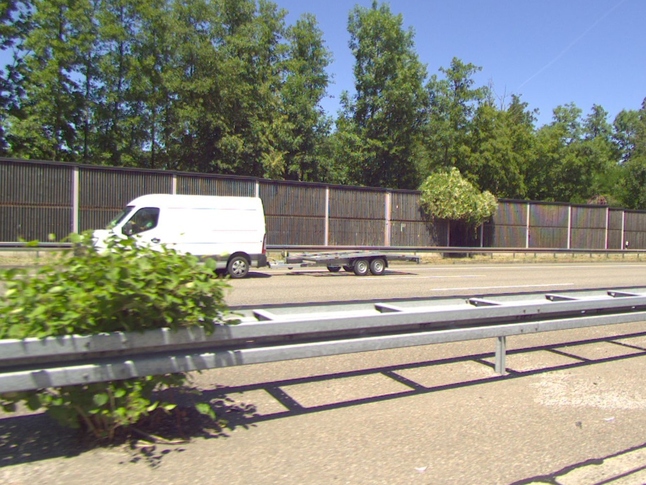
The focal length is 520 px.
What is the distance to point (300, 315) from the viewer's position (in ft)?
12.9

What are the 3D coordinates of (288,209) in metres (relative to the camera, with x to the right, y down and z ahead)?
(-1.12, -1.05, 16.92)

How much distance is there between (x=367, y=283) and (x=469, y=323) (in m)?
8.90

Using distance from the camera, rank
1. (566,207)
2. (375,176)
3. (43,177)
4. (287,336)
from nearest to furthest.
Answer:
(287,336)
(43,177)
(375,176)
(566,207)

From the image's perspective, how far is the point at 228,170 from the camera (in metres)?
26.4

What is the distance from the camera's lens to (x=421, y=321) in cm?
464

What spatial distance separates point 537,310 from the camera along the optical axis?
17.5 feet

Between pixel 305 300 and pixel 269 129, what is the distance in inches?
915

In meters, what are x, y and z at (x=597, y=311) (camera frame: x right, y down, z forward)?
(3.16, 0.76, 5.90)

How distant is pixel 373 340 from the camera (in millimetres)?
4300

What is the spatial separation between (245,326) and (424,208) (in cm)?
2699

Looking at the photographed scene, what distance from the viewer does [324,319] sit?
408 cm

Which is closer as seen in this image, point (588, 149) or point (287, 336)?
point (287, 336)

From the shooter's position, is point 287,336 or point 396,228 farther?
point 396,228

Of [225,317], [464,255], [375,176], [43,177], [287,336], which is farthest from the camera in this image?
[375,176]

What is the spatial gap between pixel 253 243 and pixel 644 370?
12009 mm

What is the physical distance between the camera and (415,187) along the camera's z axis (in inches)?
1164

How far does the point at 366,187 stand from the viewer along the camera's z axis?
1127 inches

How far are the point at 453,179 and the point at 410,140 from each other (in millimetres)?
7041

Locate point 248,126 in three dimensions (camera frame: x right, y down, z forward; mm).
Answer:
(-3843, -5720, 26385)

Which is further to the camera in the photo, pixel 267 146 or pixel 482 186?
pixel 482 186

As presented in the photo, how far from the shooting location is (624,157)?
51.3 meters

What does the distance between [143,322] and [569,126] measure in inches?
1699
